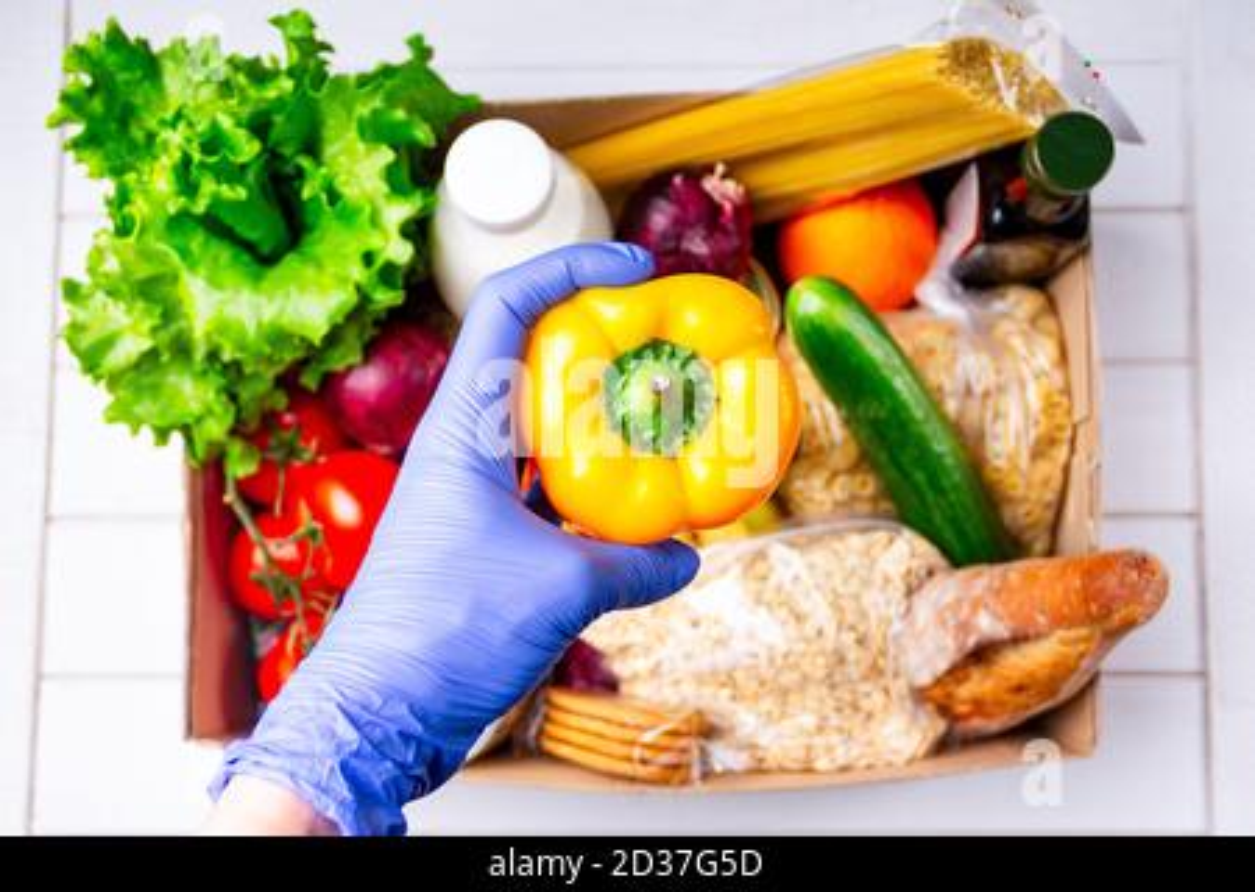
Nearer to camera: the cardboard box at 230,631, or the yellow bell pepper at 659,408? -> That's the yellow bell pepper.
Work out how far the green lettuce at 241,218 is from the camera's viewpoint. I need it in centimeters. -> Estimated at 75.0 cm.
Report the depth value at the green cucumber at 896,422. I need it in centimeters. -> Somewhere near 79.7 cm.
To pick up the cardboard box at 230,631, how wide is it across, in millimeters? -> It measures about 356 mm.
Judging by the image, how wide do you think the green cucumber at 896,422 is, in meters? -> Approximately 0.033 m.
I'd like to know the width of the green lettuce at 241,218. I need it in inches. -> Something like 6.2 in.
